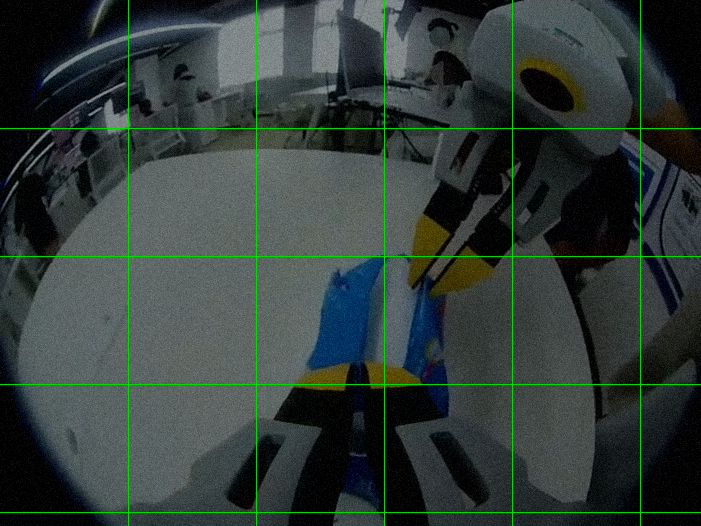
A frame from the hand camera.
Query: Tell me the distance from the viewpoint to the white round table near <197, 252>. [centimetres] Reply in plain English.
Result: 24.0cm, roughly.
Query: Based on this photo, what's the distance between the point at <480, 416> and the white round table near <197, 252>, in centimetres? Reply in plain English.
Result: About 34.6cm apart.
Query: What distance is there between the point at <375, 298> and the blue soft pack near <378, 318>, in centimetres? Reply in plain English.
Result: approx 1.4cm
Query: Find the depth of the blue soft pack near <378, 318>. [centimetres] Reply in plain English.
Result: That's 13.7cm.
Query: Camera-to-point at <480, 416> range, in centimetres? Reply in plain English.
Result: Approximately 13.7cm.
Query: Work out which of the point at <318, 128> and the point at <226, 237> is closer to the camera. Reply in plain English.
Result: The point at <226, 237> is nearer the lens.
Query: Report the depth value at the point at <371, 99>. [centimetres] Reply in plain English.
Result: Maybe 43.6cm.
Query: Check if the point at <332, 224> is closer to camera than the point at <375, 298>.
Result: no
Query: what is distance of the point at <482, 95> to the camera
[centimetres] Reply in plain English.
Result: I'd say 8.5cm.
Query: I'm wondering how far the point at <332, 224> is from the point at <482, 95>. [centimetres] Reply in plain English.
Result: The distance is about 22.7cm.
